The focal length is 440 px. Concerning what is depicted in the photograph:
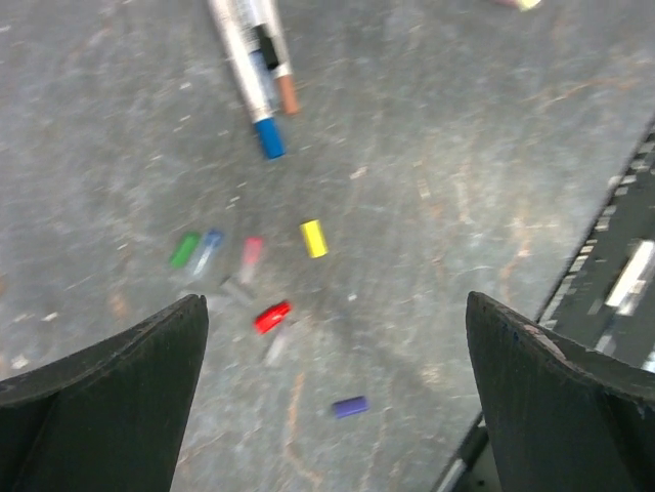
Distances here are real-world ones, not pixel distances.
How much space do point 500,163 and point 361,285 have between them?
165mm

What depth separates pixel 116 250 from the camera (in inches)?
14.81

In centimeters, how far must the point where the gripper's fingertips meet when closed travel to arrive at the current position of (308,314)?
24.6

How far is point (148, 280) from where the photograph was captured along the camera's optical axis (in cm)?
38.0

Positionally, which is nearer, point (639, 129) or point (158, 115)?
point (158, 115)

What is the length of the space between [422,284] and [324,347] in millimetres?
104

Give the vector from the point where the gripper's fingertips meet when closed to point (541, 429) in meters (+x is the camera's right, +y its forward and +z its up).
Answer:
(0.043, -0.058, -0.020)

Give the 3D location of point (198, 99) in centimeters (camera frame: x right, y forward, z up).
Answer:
(-10.7, 36.9, 12.1)

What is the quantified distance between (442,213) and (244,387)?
23.4 cm

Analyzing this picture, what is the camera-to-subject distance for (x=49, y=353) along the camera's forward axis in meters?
0.381

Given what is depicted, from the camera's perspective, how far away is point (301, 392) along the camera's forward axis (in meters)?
0.397

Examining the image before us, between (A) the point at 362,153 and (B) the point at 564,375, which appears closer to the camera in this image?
(B) the point at 564,375

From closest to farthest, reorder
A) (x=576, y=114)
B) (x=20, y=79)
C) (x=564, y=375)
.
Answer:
(x=564, y=375) → (x=20, y=79) → (x=576, y=114)

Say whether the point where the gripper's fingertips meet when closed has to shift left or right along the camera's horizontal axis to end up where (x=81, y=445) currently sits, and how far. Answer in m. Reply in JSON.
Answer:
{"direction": "left", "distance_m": 0.045}

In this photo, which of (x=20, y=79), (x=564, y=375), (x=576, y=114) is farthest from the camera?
(x=576, y=114)

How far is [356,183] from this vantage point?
0.383 meters

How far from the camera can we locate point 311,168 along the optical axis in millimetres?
379

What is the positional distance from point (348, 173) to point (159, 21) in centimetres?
19.7

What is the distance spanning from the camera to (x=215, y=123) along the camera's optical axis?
371mm

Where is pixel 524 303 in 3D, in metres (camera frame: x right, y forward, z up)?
(0.182, 0.402, -0.053)

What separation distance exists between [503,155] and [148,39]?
1.033ft

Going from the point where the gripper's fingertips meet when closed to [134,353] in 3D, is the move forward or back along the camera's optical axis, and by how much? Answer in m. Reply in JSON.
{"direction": "back", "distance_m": 0.052}

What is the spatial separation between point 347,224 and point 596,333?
0.258 metres

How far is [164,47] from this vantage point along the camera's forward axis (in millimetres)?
364

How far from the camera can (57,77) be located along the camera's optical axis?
36.1 cm

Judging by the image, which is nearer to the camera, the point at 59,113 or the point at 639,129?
the point at 59,113

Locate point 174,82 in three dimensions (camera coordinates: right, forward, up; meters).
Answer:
(-0.126, 0.366, 0.134)
